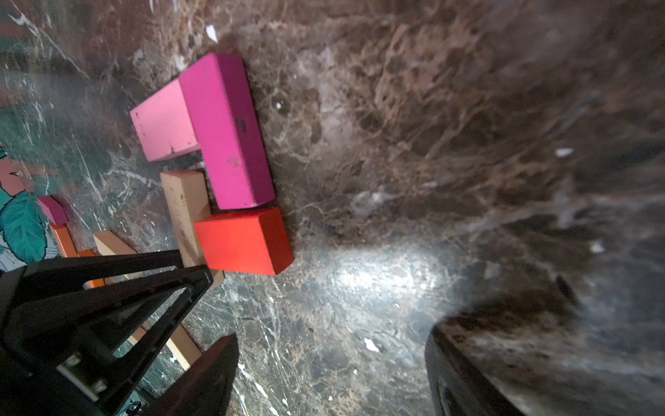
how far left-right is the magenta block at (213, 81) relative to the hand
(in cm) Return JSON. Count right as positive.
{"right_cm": -4.8}
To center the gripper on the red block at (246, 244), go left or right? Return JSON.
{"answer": "left"}
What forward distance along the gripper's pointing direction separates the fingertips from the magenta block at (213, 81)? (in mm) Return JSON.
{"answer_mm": 45}
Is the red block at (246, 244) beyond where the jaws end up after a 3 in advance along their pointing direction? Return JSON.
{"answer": false}
